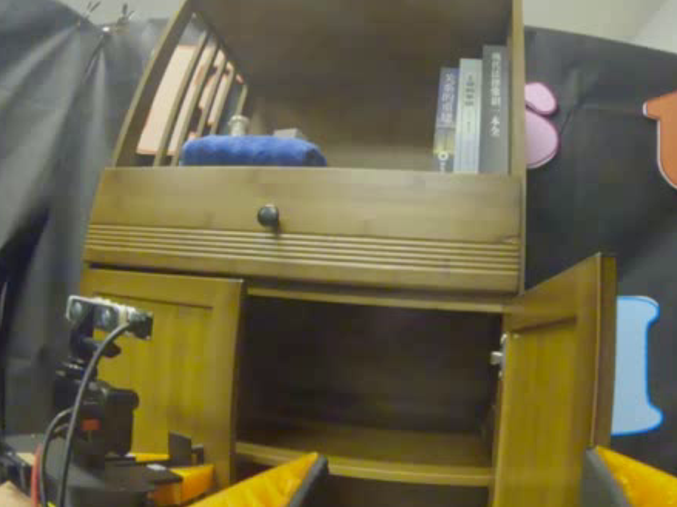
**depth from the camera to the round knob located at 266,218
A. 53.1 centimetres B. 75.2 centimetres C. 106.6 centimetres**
A

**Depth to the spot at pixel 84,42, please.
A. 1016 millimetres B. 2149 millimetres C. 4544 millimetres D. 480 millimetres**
A

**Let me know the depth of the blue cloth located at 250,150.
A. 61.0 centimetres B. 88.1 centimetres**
A

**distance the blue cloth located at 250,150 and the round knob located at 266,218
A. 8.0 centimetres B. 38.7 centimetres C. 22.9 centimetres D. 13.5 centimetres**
D

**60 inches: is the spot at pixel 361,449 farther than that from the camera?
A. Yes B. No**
B

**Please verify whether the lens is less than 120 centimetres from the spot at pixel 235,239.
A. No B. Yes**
B

